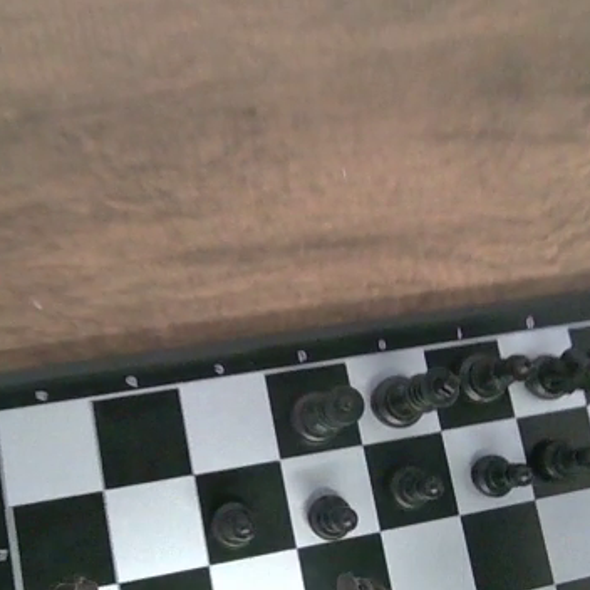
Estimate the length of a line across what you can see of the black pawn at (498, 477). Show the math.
Real size ≈ 1.9 cm
Opposite edges: (473, 469), (523, 485)
Apparent size = √((523 − 473)² + (485 − 469)²) = 52 px
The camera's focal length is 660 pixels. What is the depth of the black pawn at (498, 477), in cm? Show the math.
Depth = focal length × real size ÷ apparent size = 660 × 1.9 ÷ 52 = 24.1 cm
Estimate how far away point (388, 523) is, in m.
0.238
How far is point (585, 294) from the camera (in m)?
0.267
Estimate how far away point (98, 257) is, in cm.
25.8
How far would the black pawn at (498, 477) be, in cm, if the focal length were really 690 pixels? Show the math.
Depth = focal length × real size ÷ apparent size = 690 × 1.9 ÷ 52 = 25.2 cm
